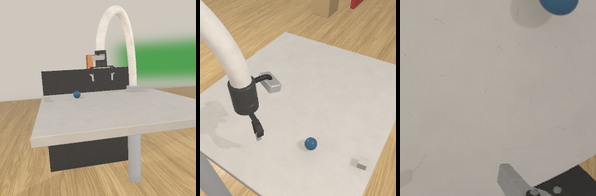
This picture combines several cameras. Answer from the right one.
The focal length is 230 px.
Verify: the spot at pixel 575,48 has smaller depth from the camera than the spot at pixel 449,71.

no

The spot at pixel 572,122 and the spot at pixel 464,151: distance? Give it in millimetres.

130 millimeters

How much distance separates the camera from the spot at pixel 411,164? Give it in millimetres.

208 millimeters

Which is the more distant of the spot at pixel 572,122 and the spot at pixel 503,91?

the spot at pixel 572,122

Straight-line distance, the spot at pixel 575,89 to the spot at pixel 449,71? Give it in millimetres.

141 millimeters

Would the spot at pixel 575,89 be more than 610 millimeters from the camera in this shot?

no

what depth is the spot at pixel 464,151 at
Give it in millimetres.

222 millimeters

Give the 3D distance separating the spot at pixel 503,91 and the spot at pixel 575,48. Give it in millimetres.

96 millimeters

